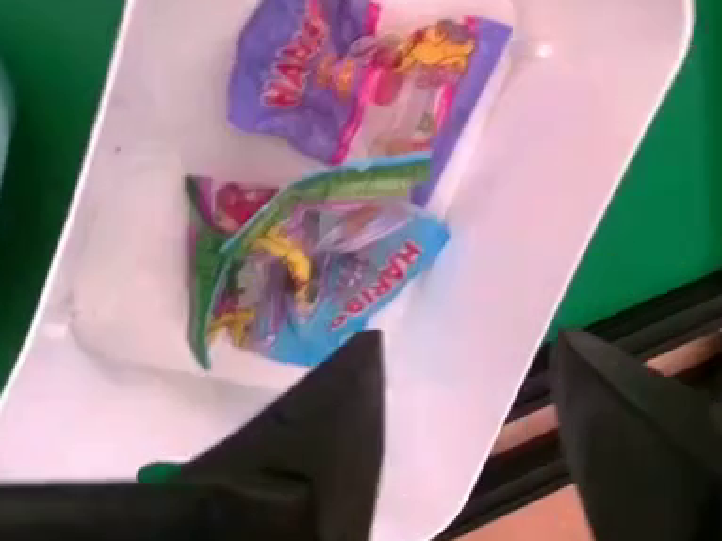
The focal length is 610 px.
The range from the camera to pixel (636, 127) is 0.165 m.
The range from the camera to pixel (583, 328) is 0.288 m.
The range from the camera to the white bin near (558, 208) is 0.186 m.
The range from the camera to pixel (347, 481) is 0.075 m.
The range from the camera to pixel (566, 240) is 0.180 m.
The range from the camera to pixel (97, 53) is 0.195 m.
